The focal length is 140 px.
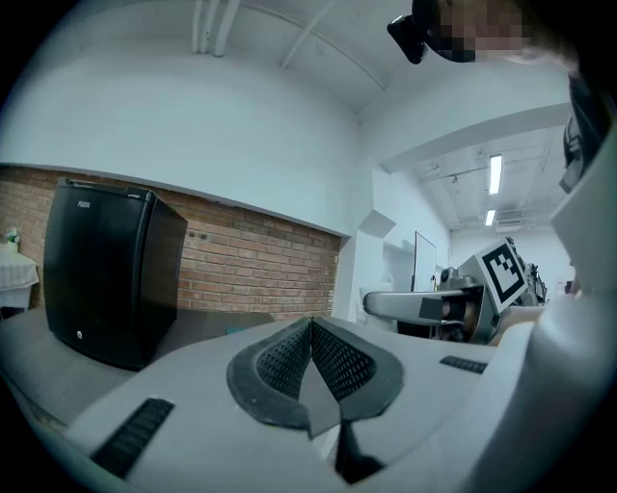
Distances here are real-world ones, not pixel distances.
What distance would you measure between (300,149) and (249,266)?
0.941 m

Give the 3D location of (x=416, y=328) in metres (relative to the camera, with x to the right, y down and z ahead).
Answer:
(0.125, 0.098, 0.135)

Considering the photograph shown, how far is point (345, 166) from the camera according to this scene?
50.13 inches

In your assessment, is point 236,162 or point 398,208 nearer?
point 236,162

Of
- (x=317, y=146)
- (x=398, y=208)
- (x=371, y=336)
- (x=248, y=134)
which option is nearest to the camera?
(x=371, y=336)

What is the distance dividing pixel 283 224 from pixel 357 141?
135.7 centimetres

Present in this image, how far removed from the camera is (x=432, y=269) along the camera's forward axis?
6.870ft

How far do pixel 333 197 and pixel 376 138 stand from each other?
3.122 feet

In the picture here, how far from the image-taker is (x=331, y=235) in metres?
1.288

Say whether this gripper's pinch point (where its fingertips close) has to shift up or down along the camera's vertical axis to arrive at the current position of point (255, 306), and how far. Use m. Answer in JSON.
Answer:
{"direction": "down", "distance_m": 0.354}

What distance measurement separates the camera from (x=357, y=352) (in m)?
0.062

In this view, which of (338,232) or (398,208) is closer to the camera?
(338,232)

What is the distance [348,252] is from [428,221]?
2655 mm

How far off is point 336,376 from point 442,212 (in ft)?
17.070

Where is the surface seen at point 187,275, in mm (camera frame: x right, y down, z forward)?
(-714, 175, 696)

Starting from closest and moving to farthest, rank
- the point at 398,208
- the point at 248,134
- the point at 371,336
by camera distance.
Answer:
the point at 371,336 → the point at 248,134 → the point at 398,208

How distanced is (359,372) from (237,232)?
964 mm

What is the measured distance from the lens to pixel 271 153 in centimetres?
88.0

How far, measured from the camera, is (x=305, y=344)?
3.68 inches

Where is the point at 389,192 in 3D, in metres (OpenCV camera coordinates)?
(0.777, -0.525, 1.271)

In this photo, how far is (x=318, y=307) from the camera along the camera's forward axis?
117.0cm

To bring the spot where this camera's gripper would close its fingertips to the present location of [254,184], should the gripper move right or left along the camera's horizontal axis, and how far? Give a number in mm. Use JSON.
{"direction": "left", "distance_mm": 342}

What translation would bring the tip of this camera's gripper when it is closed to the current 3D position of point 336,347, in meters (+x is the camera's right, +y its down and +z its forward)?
(0.008, 0.006, -0.035)

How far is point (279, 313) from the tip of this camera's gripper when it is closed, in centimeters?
100.3

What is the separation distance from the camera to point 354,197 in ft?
4.166

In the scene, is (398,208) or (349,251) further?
(398,208)

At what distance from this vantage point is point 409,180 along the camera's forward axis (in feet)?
7.259
